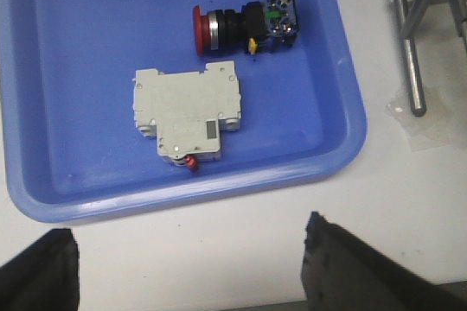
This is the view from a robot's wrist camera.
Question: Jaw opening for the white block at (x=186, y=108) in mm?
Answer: Looks like 76 mm.

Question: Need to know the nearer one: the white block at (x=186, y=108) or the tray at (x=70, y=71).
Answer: It looks like the white block is nearer.

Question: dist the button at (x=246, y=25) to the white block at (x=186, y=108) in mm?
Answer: Straight line: 80 mm.

